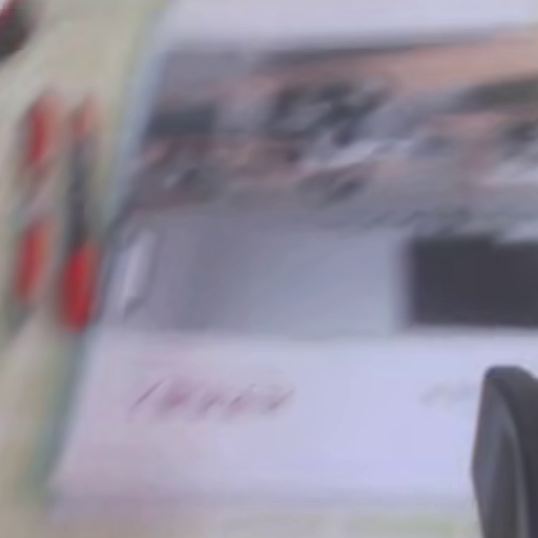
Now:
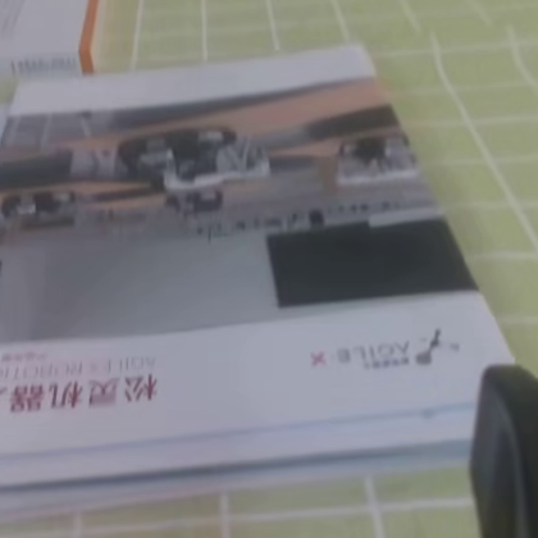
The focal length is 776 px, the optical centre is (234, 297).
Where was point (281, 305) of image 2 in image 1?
[408, 323]
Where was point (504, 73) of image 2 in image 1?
out of view
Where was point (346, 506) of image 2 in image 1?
[451, 532]
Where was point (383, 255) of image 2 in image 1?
[511, 277]
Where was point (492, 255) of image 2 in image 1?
out of view
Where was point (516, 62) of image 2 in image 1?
out of view
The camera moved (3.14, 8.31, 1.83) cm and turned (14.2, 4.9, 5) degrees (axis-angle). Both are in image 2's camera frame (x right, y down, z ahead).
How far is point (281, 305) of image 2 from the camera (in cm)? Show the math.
Match in image 1: (408, 323)
Lens distortion: small
With the camera's turn undone = (408, 323) rotated by (-14.2, -4.9, -5) degrees = (355, 506)
Shift in y = 506 − 305 = 201 px
Pixels from centre = 506 − 297 = 209 px
Depth = (focal length × move down − pixels from centre × move ahead) ÷ shift = (776 × 8.31 − 209 × 1.83) ÷ 201 = (6448.56 − 382.47) ÷ 201 = 6066.09 ÷ 201 = 30.2 cm
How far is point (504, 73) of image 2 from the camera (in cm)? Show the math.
Match in image 1: out of view, so can't triangulate
Estimated depth ≈ 46.4 cm
